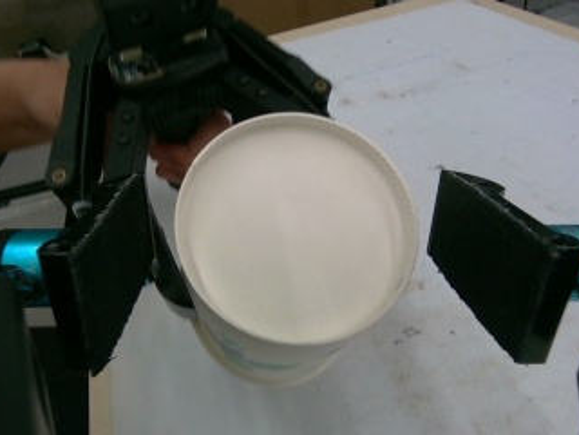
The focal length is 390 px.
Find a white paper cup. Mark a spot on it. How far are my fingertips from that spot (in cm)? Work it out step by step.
Where the fingertips would meet: pixel (291, 247), depth ≈ 11.2 cm
White paper cup: pixel (295, 222), depth ≈ 8.5 cm
Forward = object depth - fingertip depth = 8.5 - 11.2 = -2.7 cm
Right of the fingertips ≈ -0.1 cm
Down from the fingertips ≈ -0.7 cm
Distance = √(forward² + right² + down²) = √((-2.7)² + (-0.1)² + (-0.7)²) = 2.8 cm
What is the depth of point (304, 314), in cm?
7.9
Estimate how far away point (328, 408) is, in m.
0.189
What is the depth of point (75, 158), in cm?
13.8
